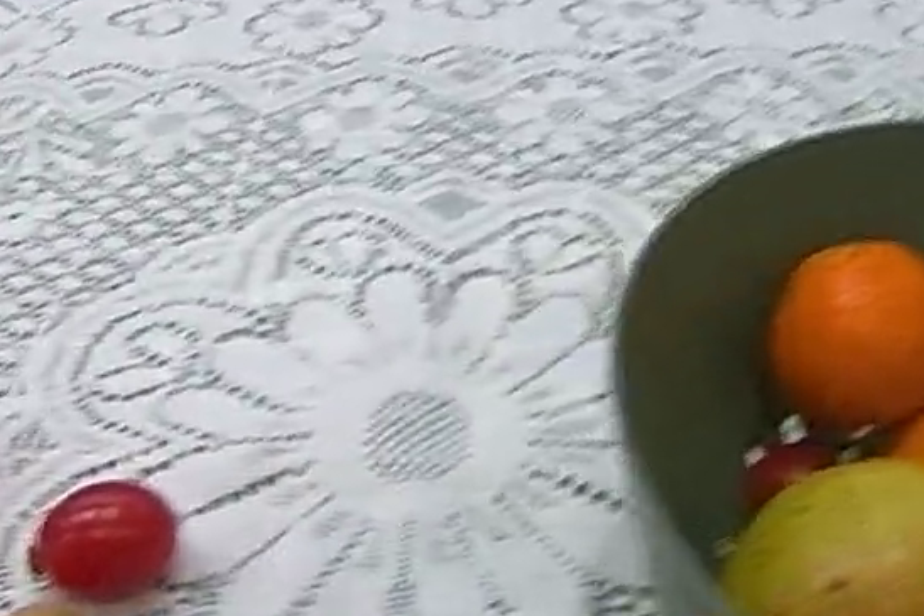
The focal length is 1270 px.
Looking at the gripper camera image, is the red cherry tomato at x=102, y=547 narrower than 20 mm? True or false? false
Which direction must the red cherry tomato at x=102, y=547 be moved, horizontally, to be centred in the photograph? right
